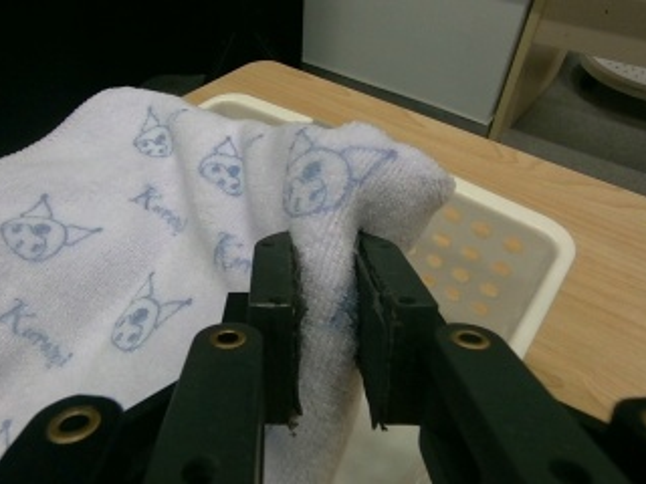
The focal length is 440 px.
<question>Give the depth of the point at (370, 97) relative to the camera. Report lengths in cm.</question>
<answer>43.4 cm.</answer>
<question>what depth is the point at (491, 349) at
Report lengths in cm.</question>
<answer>7.0 cm.</answer>
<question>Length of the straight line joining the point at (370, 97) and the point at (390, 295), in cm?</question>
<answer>38.9 cm.</answer>
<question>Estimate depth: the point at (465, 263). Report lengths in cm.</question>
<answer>22.5 cm.</answer>
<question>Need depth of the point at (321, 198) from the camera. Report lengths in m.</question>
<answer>0.097 m.</answer>
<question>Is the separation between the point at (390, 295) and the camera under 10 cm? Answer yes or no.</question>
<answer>Yes.</answer>
